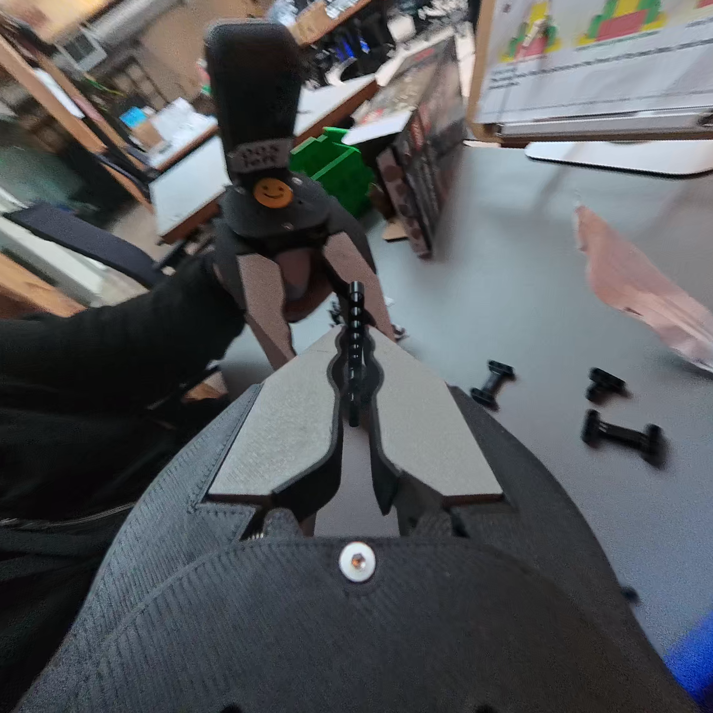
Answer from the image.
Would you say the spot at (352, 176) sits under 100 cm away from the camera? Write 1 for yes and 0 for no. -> 1
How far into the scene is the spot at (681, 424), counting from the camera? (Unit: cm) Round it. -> 20 cm
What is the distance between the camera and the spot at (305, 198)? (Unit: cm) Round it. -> 21 cm
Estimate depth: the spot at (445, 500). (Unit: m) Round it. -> 0.06 m
